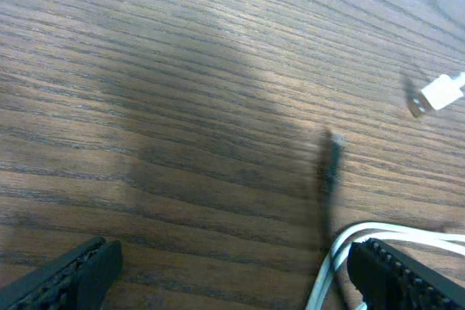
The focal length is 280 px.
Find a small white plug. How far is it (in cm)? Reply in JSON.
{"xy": [442, 93], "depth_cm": 18.3}
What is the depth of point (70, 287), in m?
0.064
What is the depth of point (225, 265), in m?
0.112
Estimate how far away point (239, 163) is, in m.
0.129
